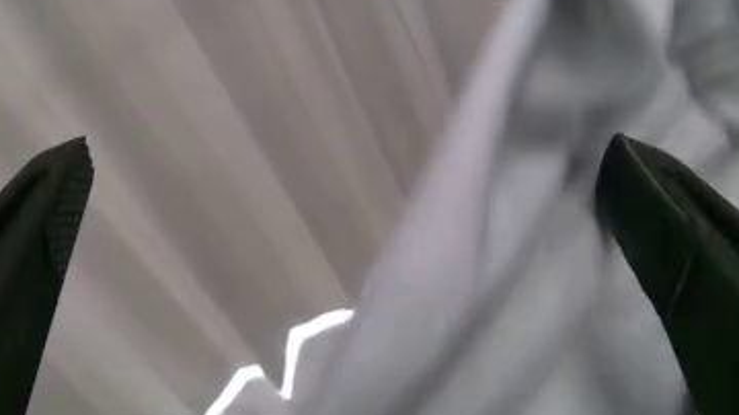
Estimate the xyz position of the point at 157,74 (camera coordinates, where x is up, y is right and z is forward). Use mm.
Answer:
(212, -340, 1028)

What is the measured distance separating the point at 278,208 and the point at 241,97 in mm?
242

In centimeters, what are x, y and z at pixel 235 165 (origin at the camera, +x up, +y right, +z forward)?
(7.5, -24.2, 117.6)

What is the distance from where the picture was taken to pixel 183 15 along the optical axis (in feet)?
3.294

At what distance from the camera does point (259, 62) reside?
3.638ft

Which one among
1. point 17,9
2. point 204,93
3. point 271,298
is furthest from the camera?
point 271,298

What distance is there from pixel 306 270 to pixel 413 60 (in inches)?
18.43

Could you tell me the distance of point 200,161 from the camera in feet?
3.731

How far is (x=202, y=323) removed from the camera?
4.243ft

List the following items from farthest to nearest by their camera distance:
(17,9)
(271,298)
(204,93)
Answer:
(271,298) → (204,93) → (17,9)

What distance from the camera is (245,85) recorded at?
111.4 cm

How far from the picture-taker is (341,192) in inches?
52.50

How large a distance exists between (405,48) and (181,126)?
0.436 m

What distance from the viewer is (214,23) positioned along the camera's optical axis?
1037 mm

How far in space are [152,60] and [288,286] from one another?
55.3 cm

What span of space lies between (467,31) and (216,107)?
520mm

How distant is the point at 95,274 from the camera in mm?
1126

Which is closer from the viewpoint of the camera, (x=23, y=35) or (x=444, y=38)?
(x=23, y=35)

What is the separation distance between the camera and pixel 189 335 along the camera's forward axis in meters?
1.293

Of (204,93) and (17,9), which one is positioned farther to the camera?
(204,93)

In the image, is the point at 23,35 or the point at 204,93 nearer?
the point at 23,35

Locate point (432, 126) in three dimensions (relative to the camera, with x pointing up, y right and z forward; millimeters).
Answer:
(164, 122, 1361)

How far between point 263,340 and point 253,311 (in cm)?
7.9
